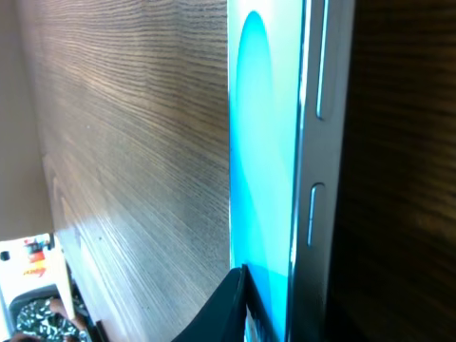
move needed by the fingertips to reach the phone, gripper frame Approximately 0.3 cm to the right, 7.0 cm up and 0.8 cm back.
